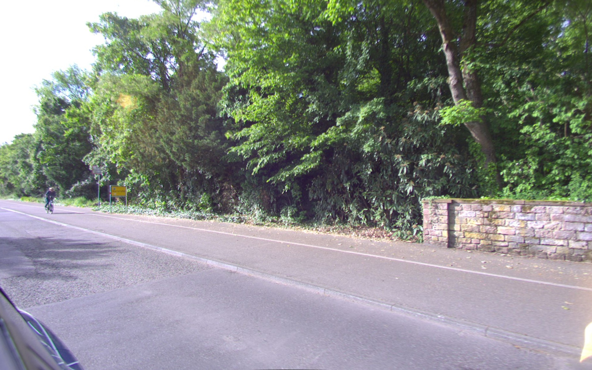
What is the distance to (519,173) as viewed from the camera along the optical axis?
780 centimetres

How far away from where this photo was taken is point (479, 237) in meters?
7.22

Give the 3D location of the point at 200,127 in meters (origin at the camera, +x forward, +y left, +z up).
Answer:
(12.79, 3.78, 2.28)

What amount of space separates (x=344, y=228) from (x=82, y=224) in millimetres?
12445

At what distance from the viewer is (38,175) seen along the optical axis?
37.4 meters

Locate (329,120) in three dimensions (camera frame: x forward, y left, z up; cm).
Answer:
(1058, -132, 214)

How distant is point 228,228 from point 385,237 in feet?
19.6

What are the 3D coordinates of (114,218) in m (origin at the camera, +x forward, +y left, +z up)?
(17.02, 9.81, -1.88)

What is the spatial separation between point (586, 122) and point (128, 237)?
12.9 meters

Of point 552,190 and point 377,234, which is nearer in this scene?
point 552,190

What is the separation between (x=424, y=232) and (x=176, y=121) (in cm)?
1033

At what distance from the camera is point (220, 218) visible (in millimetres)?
14193

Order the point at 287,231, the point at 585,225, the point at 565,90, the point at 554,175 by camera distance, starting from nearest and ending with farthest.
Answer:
the point at 585,225
the point at 565,90
the point at 554,175
the point at 287,231

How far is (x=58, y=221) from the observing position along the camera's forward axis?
15973 millimetres

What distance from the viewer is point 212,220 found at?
46.2 feet

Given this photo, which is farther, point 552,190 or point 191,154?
point 191,154

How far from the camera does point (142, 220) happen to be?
15824 mm

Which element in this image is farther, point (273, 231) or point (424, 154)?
point (273, 231)

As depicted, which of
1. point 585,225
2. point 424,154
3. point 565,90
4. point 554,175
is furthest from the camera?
point 424,154

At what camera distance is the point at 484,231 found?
7154 mm

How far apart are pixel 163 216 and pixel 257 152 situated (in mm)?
7582

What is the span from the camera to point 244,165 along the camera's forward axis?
544 inches

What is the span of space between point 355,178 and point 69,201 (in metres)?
31.8
